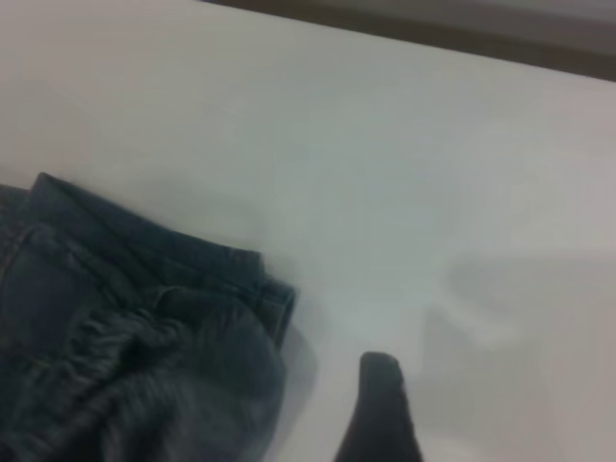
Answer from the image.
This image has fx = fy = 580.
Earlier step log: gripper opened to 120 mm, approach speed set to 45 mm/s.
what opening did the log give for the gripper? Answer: 120 mm
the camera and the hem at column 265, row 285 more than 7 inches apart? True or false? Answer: True
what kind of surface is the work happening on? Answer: a plain, pale flat surface
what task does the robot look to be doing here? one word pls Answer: Folding
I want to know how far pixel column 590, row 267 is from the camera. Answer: 13.3 inches
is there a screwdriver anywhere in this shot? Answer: No, no screwdriver in view
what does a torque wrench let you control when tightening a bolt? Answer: how much torque is applied
